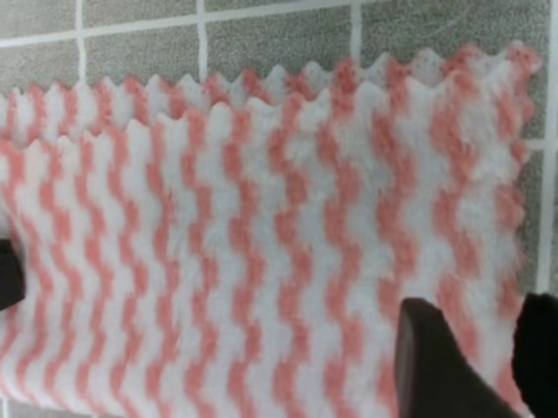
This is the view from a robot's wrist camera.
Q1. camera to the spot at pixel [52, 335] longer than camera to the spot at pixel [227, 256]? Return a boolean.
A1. True

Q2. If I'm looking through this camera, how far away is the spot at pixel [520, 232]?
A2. I'd say 13.1 centimetres.

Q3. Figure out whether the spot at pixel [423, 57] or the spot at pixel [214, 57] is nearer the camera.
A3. That's the spot at pixel [423, 57].

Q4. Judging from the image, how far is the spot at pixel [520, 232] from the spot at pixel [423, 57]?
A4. Roughly 5.1 centimetres in a straight line.

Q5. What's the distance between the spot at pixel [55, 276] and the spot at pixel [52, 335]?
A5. 2.2 centimetres or so.

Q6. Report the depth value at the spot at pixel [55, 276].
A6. 19.7 centimetres.

